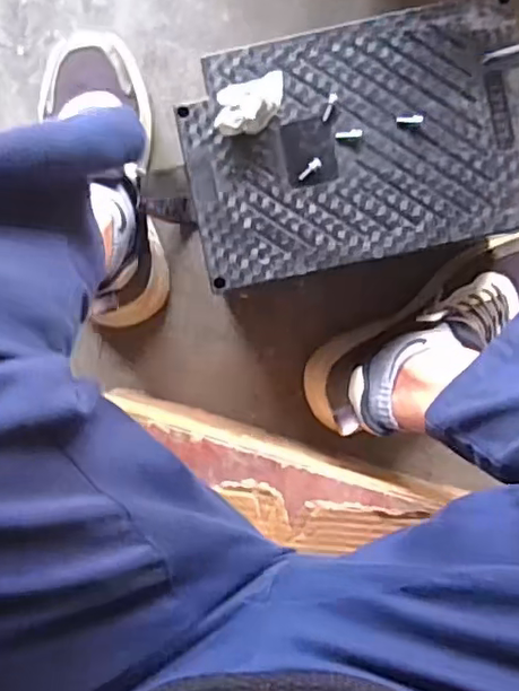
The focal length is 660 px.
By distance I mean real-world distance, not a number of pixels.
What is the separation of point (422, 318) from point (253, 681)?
0.32 m

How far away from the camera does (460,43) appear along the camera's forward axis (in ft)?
1.60

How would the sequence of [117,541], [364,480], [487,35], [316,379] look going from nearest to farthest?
[117,541] < [487,35] < [364,480] < [316,379]

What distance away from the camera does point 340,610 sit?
37.7 cm

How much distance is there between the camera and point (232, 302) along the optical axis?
644 millimetres

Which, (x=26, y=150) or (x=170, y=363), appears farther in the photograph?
(x=170, y=363)

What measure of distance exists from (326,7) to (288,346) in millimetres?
331

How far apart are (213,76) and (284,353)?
0.888ft

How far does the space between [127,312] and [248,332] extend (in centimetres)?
11.9

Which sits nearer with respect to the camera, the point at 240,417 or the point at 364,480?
the point at 364,480

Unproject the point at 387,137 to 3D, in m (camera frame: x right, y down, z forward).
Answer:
(0.095, -0.156, 0.495)

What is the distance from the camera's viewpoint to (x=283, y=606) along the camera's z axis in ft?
1.27

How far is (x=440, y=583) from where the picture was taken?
36.9 centimetres

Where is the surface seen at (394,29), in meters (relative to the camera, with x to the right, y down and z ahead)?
(0.099, -0.234, 0.487)

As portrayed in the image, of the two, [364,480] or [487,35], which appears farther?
[364,480]

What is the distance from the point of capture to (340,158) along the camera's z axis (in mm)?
495

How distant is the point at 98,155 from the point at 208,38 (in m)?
0.31

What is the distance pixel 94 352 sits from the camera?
65.3 cm

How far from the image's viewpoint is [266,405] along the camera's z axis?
25.68 inches

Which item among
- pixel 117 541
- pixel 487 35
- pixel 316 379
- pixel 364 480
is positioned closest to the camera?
pixel 117 541

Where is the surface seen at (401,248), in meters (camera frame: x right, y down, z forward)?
(0.107, -0.073, 0.500)

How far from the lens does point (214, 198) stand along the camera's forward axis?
1.629 ft

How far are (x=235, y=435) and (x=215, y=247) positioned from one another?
185 millimetres
